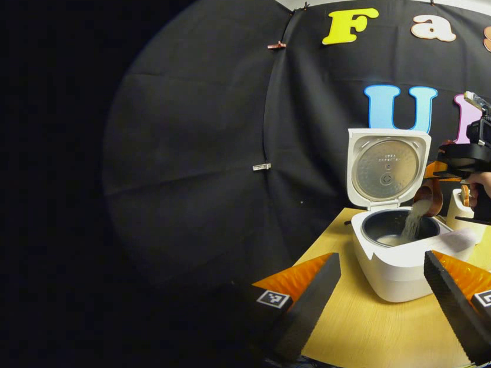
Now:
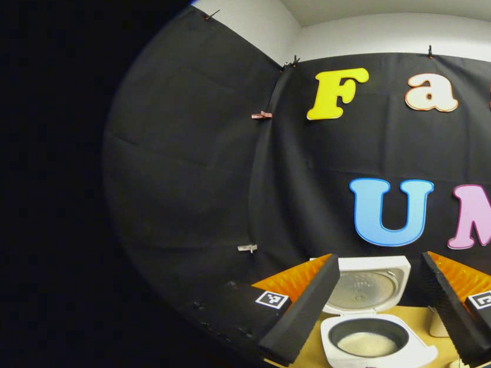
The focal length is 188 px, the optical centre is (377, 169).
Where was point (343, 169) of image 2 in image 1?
[358, 78]
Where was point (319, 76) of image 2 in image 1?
[331, 14]
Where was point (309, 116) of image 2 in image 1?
[325, 42]
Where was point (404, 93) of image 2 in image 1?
[410, 26]
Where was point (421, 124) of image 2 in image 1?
[426, 48]
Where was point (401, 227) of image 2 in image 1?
[411, 126]
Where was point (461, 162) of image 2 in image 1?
[460, 78]
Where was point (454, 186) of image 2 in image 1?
[454, 94]
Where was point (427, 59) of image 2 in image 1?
[429, 6]
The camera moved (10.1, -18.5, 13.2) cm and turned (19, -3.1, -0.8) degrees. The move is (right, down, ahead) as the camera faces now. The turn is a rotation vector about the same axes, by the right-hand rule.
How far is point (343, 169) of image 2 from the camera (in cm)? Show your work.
Match in image 1: (358, 78)
Lens distortion: too large to triangulate
Depth by eye ≈ 76.3 cm
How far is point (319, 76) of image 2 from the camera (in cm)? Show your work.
Match in image 1: (331, 14)
Lens distortion: too large to triangulate
Depth by eye ≈ 85.9 cm
